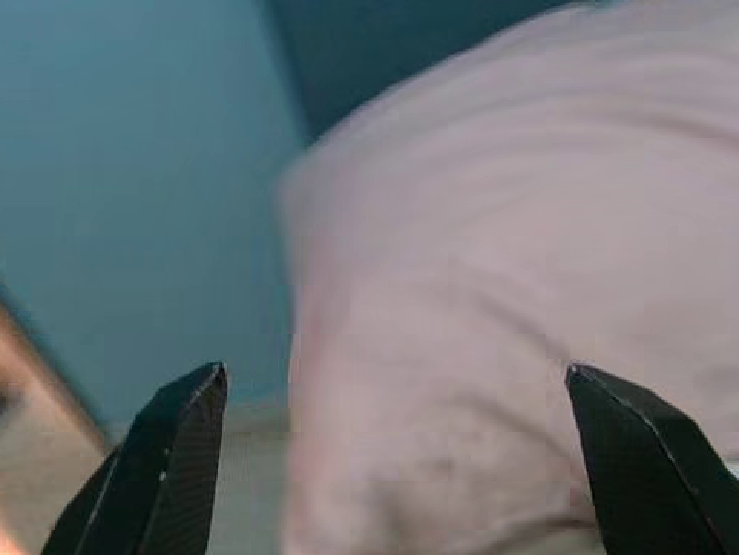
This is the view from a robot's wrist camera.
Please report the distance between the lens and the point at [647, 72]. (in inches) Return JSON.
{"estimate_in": 10.3}

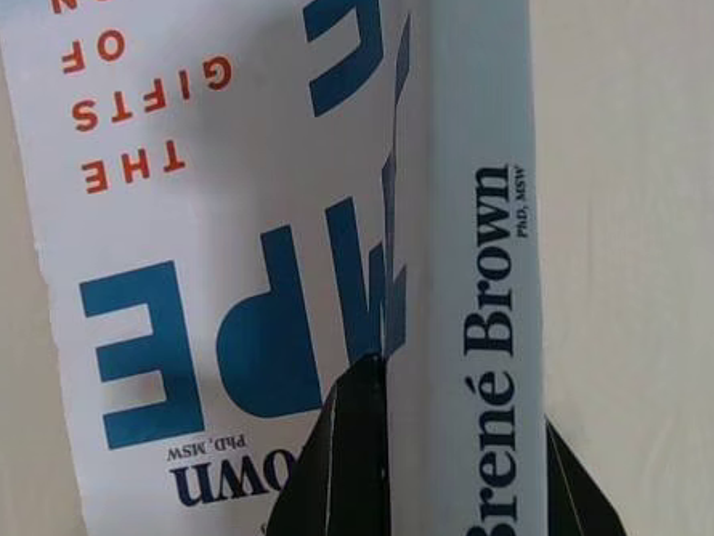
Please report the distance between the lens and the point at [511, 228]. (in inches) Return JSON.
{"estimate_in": 2.5}

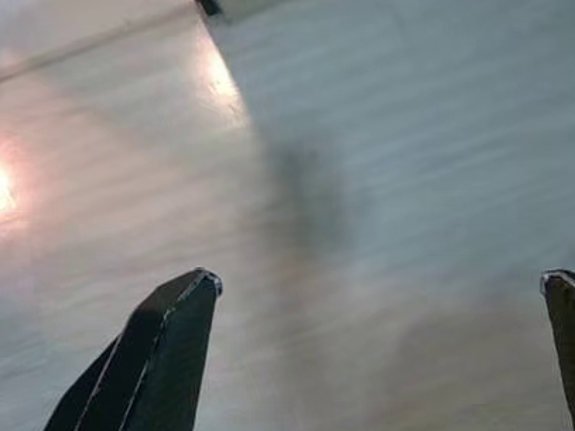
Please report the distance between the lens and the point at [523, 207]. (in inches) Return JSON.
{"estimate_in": 23.4}

